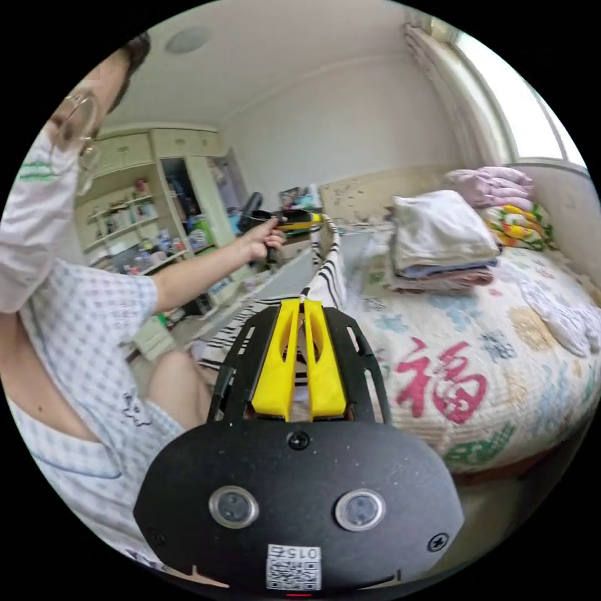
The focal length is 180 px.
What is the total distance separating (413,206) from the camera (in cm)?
57.6

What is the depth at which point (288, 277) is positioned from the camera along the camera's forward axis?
1.123 m

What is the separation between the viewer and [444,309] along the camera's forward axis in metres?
0.448

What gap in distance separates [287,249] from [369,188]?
1547 millimetres

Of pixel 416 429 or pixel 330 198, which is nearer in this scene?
pixel 416 429

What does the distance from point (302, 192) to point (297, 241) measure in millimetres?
944

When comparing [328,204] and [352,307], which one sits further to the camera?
[328,204]

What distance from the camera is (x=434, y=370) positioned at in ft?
1.034

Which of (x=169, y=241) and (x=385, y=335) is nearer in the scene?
(x=385, y=335)

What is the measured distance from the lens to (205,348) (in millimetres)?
596

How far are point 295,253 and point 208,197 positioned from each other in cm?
185.4

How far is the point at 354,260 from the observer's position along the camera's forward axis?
103.1 cm

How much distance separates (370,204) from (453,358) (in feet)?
8.453

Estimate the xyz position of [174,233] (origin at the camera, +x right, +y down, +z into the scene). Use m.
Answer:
(-1.915, -1.080, 2.198)

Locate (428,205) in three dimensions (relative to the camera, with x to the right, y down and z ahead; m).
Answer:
(0.501, -0.380, 0.517)

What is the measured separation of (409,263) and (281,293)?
0.612 metres

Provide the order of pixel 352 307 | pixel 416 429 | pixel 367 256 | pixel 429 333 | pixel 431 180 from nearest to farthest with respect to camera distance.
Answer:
pixel 416 429 → pixel 429 333 → pixel 352 307 → pixel 367 256 → pixel 431 180

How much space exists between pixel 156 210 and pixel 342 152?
121.75 inches

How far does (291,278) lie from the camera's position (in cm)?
107.8

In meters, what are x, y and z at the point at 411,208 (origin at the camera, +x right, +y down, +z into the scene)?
(0.458, -0.390, 0.578)

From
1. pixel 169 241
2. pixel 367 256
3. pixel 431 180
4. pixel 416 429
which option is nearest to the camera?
pixel 416 429

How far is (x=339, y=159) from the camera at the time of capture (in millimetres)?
2115

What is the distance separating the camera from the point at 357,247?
4.202 feet
